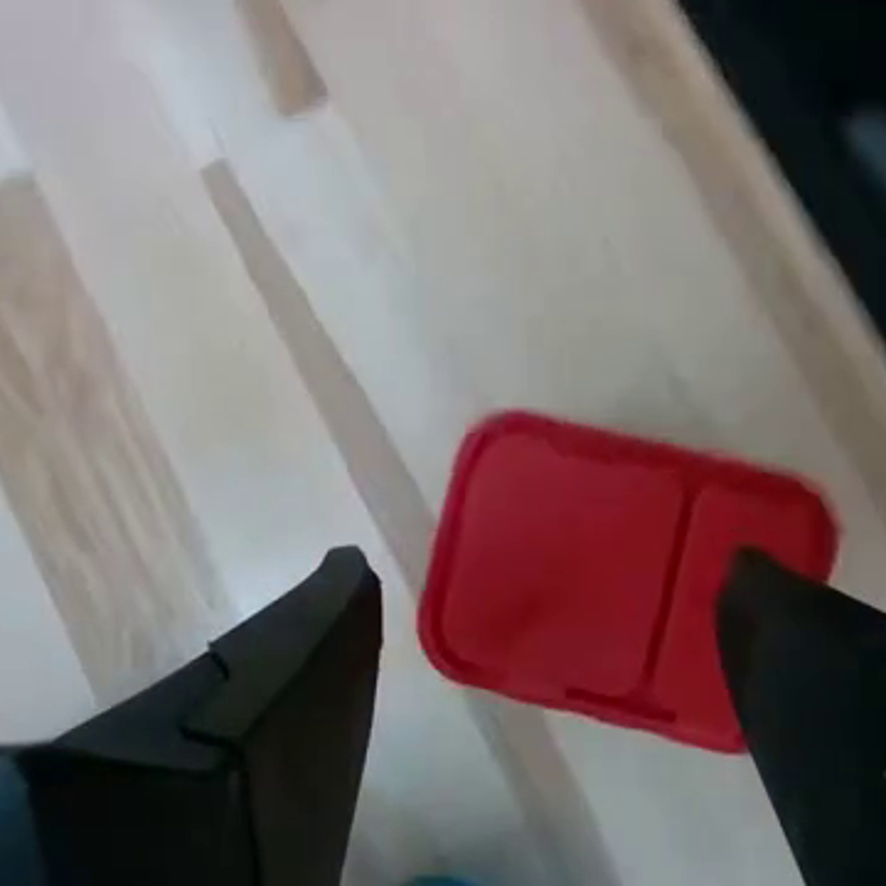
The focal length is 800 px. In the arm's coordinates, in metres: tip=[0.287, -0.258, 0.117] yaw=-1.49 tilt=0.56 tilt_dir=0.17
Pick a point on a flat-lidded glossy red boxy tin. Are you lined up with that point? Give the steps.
Flat-lidded glossy red boxy tin: pixel (626, 574)
Spot straight below the gripper: (542, 596)
Offset right in the picture ≈ 0.014 m
Offset up in the picture ≈ 0.004 m
Picture right, in the arm's axes = (cos(yaw), sin(yaw)) = (cos(-1.49), sin(-1.49)) = (0.081, -0.997)
Picture up, in the arm's axes = (-sin(yaw), cos(yaw)) = (0.997, 0.081)
Move = offset right * picture right + offset up * picture up = 0.014 * (0.081, -0.997) + 0.004 * (0.997, 0.081) = (0.005, -0.014) m
Target = tip + move = (0.287, -0.258) + (0.005, -0.014) = (0.292, -0.272) m
Distance to move = sqrt(0.005^2 + (-0.014)^2) = 0.015 m
Lined up (within 0.02 m)? 0.015 < 0.02, so yes
